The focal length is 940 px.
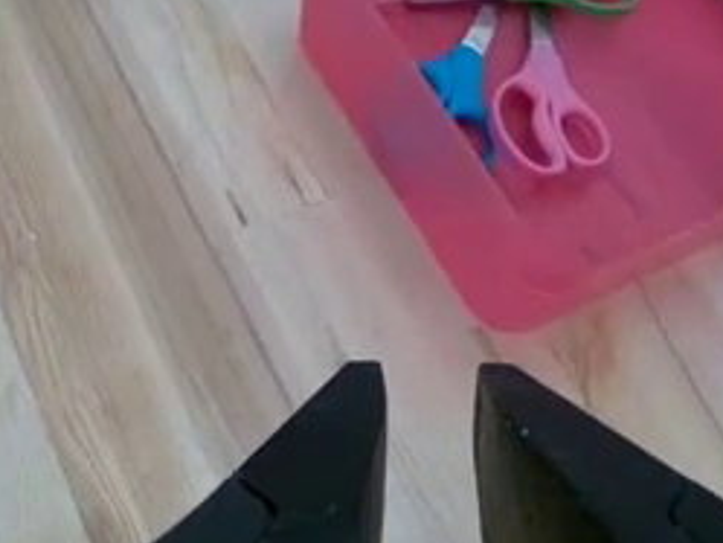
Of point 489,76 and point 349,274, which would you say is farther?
point 489,76

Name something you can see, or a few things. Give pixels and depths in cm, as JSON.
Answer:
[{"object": "red tray", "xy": [663, 91], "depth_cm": 45.5}]

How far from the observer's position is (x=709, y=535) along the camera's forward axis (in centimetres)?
6.7

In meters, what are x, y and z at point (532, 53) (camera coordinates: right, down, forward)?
(0.079, -0.100, 0.432)

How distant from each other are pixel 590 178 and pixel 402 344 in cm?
12.5

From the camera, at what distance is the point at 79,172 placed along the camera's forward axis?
14.03 inches

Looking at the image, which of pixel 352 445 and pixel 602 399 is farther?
pixel 602 399

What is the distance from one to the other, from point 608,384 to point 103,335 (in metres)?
0.192

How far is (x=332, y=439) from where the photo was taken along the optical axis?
0.083 m

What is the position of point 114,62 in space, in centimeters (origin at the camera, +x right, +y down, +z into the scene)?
(-10.2, -8.7, 38.6)

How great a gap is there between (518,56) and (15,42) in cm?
22.4

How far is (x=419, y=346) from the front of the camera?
0.357 meters

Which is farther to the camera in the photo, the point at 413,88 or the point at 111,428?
the point at 413,88

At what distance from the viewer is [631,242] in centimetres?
40.4

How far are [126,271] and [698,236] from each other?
21.3 centimetres

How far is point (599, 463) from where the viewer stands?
0.079 meters

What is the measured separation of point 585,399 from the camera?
1.193ft

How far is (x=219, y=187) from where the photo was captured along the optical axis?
1.210 feet
